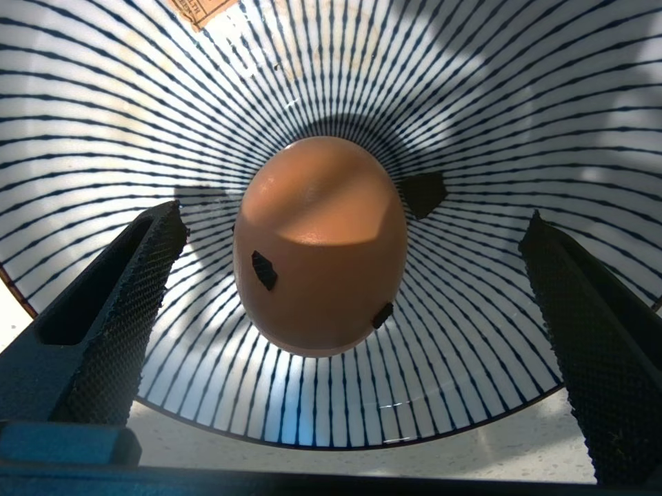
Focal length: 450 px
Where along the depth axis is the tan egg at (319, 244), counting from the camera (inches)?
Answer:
3.8 in
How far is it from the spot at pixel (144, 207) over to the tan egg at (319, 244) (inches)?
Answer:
2.6 in
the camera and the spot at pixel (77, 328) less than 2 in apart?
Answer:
no
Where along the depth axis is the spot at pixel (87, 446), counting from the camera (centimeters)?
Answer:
5.5 cm
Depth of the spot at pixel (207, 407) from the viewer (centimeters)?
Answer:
15.3 cm
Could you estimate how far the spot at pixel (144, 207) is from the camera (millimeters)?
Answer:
133 mm
